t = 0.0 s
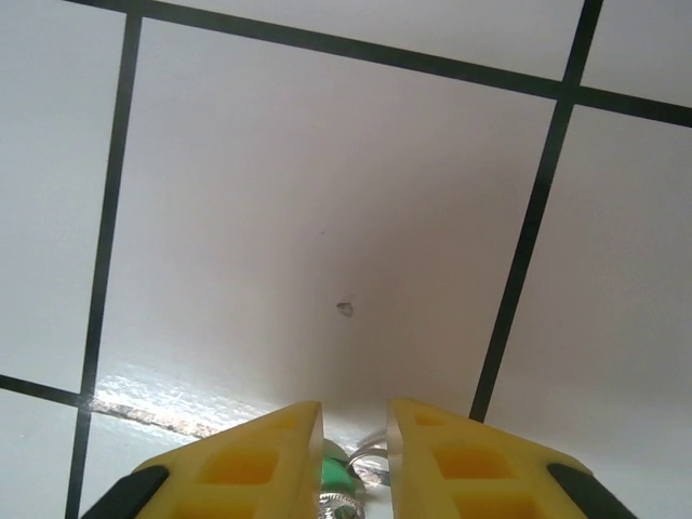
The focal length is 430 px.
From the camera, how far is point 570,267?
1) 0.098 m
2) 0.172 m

1

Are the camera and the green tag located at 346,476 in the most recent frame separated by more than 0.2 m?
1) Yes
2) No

2

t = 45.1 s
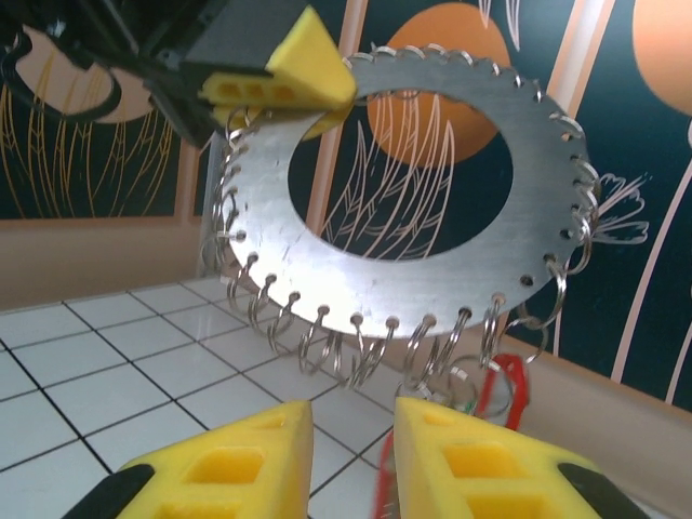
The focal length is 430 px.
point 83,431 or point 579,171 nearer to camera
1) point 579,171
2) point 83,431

1

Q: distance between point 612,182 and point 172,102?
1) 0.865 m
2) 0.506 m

2

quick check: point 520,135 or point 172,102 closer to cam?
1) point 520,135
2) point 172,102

1

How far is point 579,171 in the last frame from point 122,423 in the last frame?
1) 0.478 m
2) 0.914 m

1

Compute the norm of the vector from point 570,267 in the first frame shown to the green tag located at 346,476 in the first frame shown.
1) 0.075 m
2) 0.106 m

1

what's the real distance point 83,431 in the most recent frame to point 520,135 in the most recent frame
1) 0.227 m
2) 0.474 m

2

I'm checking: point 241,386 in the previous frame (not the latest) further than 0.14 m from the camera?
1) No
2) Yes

1

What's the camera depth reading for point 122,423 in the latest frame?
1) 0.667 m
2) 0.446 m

2

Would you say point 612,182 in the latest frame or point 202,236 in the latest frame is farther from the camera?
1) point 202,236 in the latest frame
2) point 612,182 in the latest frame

1

